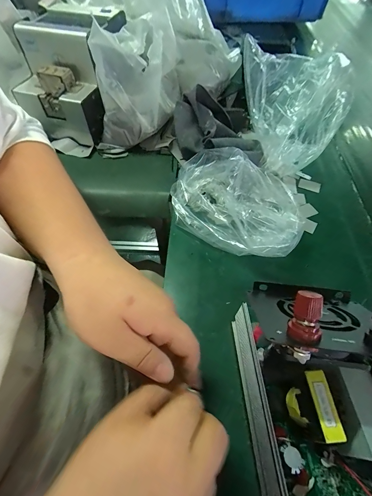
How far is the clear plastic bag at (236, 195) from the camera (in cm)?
34.7
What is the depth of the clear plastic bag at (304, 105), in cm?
40.5
